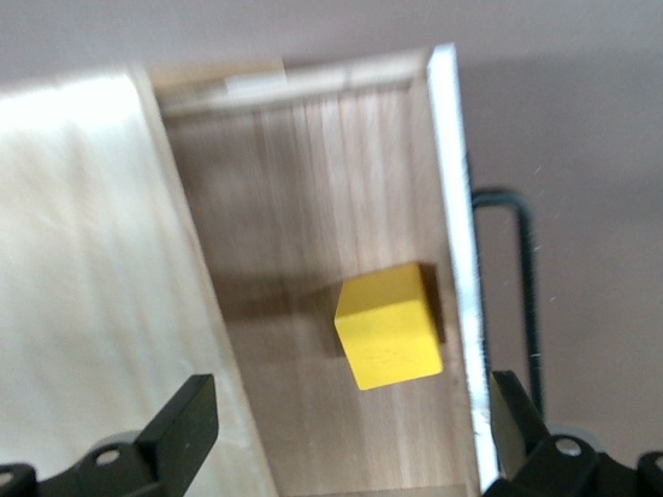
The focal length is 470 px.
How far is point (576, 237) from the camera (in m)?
0.40
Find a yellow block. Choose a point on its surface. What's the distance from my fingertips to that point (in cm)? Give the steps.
Where the fingertips would meet: at (353, 379), depth ≈ 16.4 cm
Yellow block: at (389, 326), depth ≈ 24.9 cm
Forward = object depth - fingertip depth = 24.9 - 16.4 = 8.5 cm
Right of the fingertips ≈ 1.3 cm
Down from the fingertips ≈ 0.3 cm
Distance = sqrt(forward^2 + right^2 + down^2) = sqrt(8.5^2 + 1.3^2 + 0.3^2) = 8.6 cm
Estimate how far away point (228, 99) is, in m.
0.26
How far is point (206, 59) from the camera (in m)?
0.38
